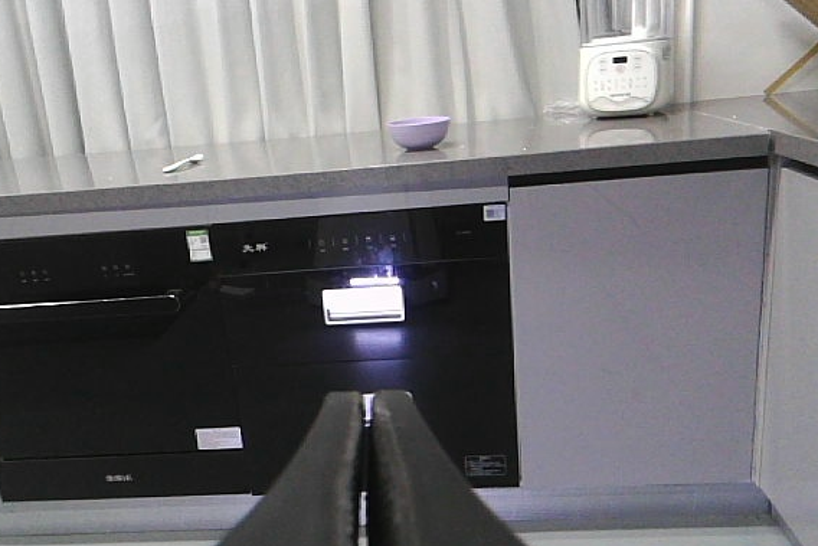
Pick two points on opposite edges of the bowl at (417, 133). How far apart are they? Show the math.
Physical span ≈ 10.7 cm
Edge pixels: (392, 135), (446, 131)
Apparent span = √((446 - 392)² + (135 - 131)²) = 54 px
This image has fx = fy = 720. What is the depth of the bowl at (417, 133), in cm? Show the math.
Distance = focal length × physical span / apparent span = 720 × 10.7 / 54 = 142.7 cm
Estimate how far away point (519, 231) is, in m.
1.352
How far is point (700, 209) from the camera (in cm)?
130.3
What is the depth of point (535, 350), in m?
1.424
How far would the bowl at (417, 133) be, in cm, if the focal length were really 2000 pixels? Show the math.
Distance = focal length × physical span / apparent span = 2000 × 10.7 / 54 = 396.3 cm
